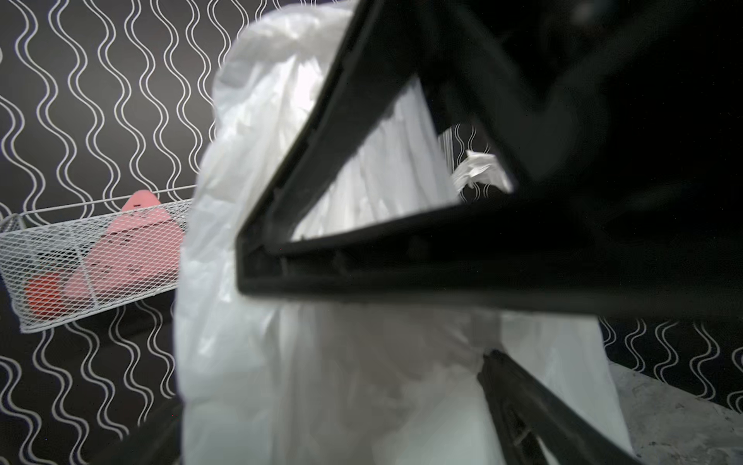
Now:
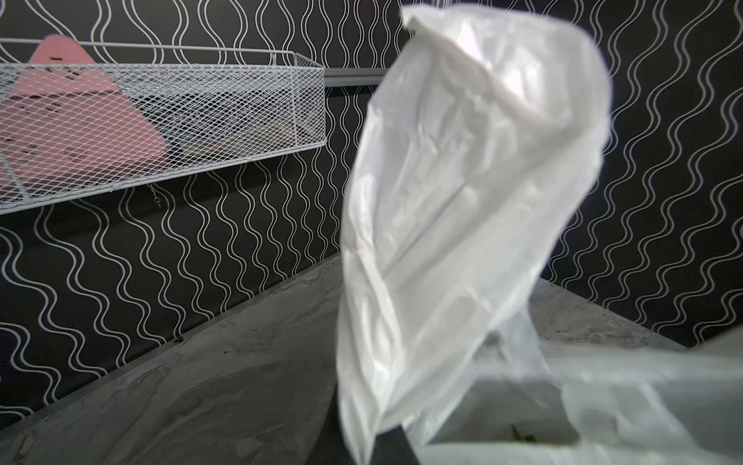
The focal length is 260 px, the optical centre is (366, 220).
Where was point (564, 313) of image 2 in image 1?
[660, 415]
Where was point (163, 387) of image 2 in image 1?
out of view
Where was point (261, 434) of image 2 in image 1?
out of view
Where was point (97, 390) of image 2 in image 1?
out of view
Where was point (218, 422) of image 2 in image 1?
out of view
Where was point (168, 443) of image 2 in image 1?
out of view
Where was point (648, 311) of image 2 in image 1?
out of view
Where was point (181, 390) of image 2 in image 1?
out of view
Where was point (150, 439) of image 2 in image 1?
out of view
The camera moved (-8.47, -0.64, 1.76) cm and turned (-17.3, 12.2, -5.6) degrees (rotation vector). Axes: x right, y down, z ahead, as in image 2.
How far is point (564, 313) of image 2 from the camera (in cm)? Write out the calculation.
Same point in image 1: (660, 415)
Lens distortion: small, but non-square pixels can throw off triangulation
Estimated depth ≈ 54.3 cm
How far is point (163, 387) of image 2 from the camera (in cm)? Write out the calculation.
Same point in image 1: out of view, so can't triangulate
Estimated depth ≈ 39.2 cm
